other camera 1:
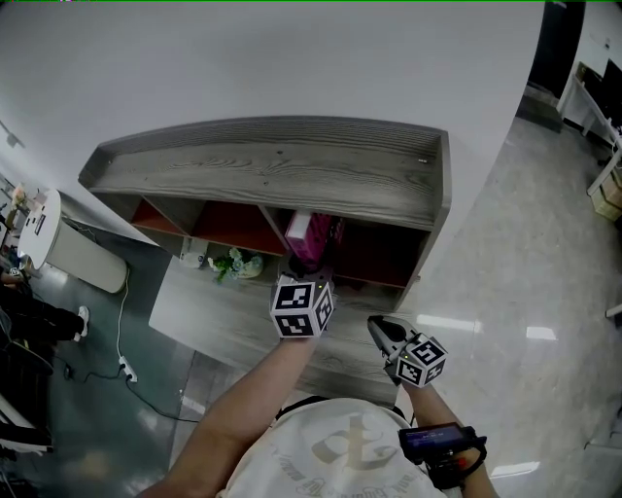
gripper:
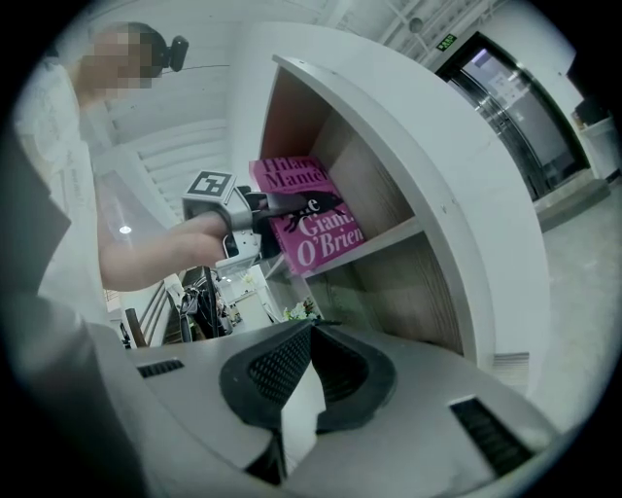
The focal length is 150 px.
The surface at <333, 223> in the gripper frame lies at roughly 281 millimeters from the camera.
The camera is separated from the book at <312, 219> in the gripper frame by 267 millimeters.
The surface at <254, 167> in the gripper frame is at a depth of 260 millimeters.
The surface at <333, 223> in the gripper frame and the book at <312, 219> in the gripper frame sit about 44 millimeters from each other.
